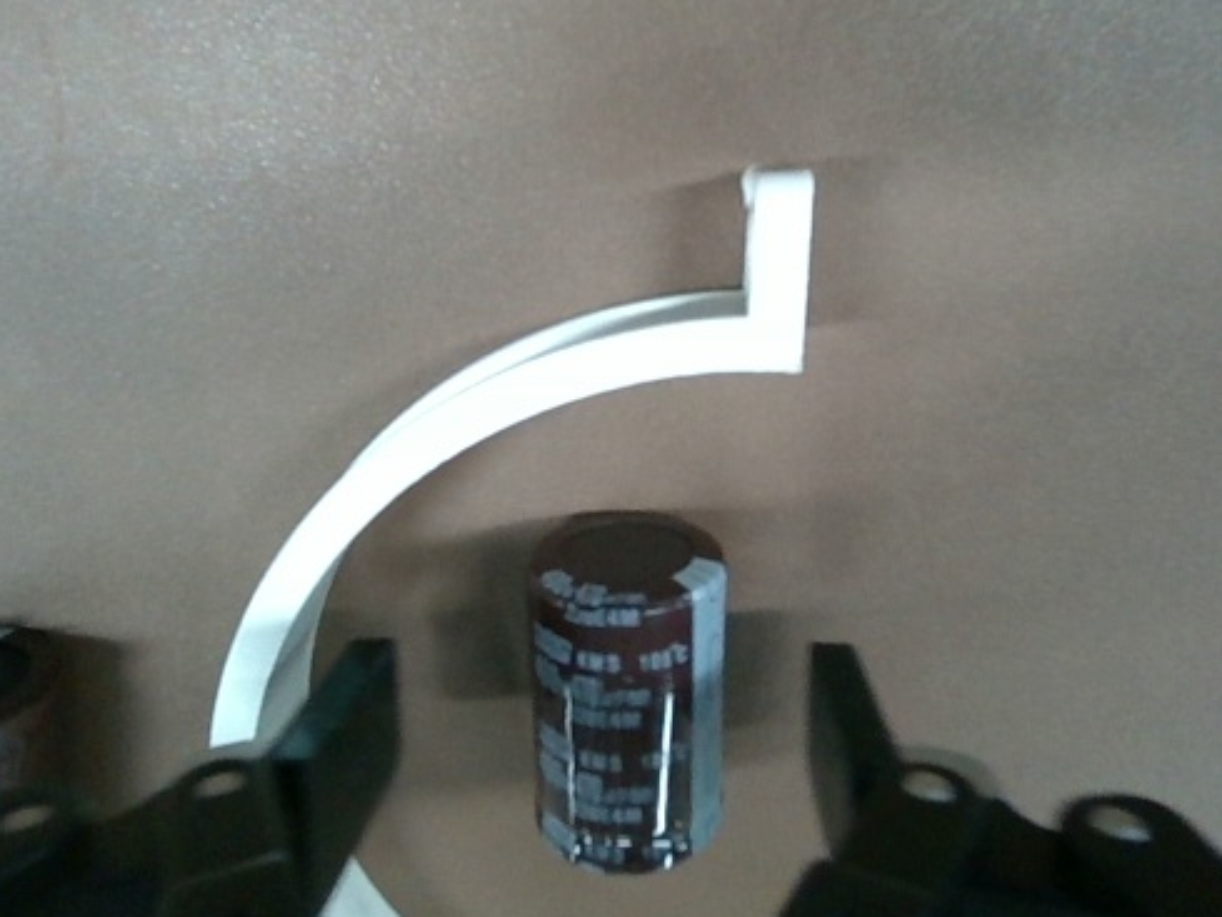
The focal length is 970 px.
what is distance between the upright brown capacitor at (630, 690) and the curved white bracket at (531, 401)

Looks like 4.2cm.

